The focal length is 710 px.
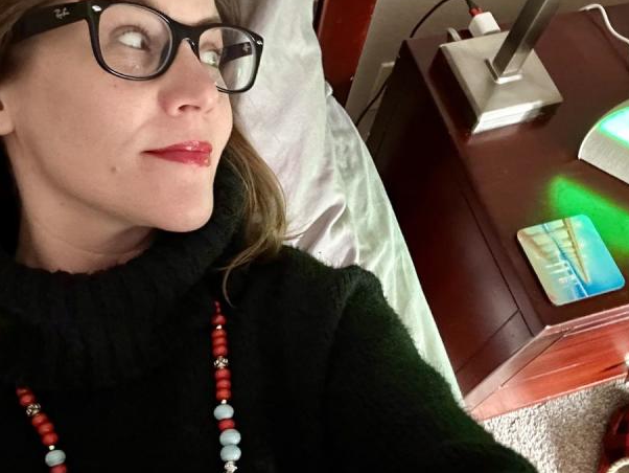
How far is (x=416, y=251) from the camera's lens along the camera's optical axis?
52.8 inches

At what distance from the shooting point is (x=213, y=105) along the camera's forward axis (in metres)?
0.76

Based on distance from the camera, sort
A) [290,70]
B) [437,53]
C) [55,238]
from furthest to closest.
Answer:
[437,53] → [290,70] → [55,238]

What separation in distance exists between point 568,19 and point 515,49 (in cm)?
31

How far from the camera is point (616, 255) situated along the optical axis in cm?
104

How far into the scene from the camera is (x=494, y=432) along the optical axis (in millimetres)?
1547

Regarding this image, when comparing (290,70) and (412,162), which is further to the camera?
(412,162)

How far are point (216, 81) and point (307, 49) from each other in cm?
26

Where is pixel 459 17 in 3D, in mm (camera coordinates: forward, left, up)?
(1526, -303, 460)

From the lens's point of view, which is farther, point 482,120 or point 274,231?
point 482,120

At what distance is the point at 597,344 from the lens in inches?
45.8

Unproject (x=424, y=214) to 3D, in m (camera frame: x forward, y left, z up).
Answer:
(1.28, -0.20, 0.04)

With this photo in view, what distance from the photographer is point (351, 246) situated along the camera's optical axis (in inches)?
42.1

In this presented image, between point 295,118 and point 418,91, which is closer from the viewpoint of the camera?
point 295,118

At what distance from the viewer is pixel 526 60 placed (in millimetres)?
1149

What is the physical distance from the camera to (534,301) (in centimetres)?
100

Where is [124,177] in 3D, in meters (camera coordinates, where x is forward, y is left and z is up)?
(0.72, 0.19, 0.06)

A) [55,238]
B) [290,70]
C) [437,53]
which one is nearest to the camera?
[55,238]

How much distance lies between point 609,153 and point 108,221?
755mm

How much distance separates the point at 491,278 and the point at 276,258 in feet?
1.29

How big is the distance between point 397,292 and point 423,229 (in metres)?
0.23

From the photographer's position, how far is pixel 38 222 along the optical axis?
2.78 feet

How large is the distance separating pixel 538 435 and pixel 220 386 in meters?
1.02
